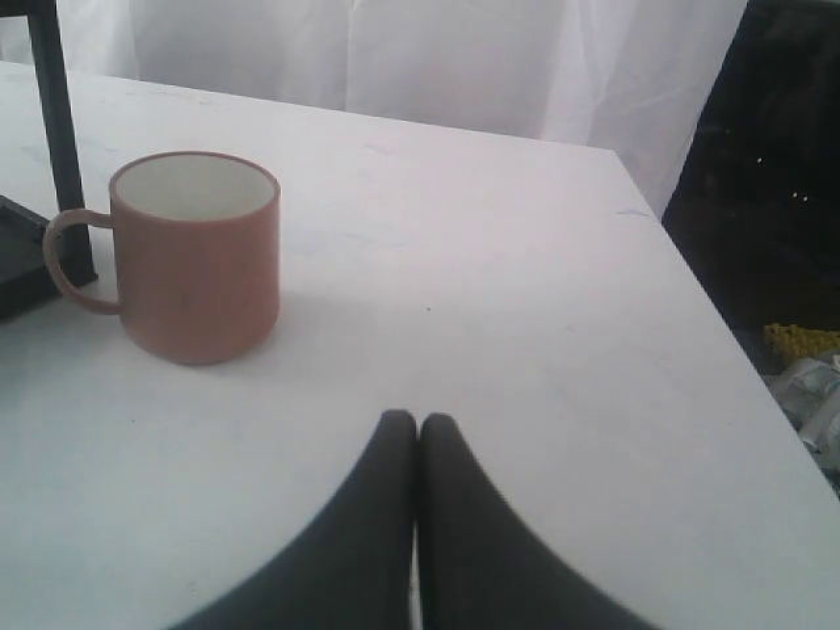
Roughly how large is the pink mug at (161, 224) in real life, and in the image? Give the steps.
True span ~ 11.0 cm
Edges: (161, 154), (161, 356)
Apparent span = 356 - 154 = 202 px
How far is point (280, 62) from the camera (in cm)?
78.3
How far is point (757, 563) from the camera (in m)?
0.308
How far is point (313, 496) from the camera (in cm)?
30.3
